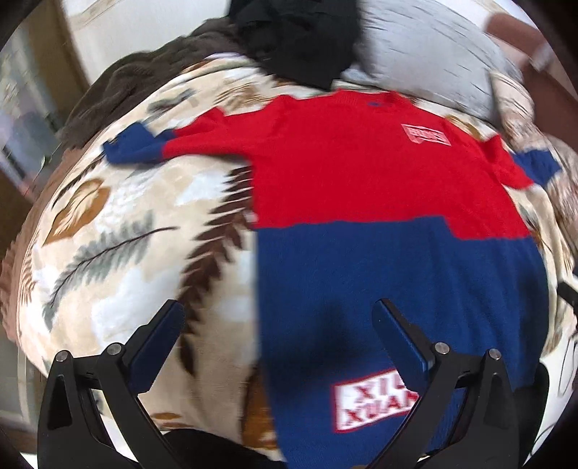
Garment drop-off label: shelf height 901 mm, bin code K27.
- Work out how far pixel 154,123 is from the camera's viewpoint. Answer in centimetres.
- ~35.5 cm.
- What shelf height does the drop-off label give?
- 901 mm
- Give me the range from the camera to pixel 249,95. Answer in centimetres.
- ~38.1 cm.
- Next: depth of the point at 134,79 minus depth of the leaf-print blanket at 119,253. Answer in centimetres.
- ~20.5 cm.
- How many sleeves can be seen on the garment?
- Two sleeves can be seen.
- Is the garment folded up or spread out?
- It is spread out.
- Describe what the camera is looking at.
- A red and navy garment is laid out on a cream blanket printed with leaves. A grey quilted pillow and some dark fabric lie behind it. Two black gripper fingers reach in from the bottom of the view.
